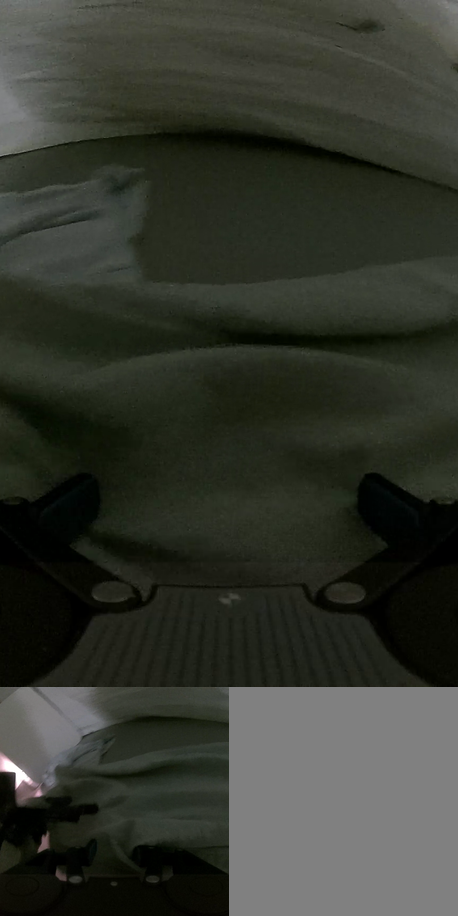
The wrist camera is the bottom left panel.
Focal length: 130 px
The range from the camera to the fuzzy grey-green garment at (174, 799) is 0.169 metres.
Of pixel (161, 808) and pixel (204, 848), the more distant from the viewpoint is pixel (161, 808).
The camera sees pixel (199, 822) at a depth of 0.132 metres.
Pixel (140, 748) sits 0.327 metres from the camera.
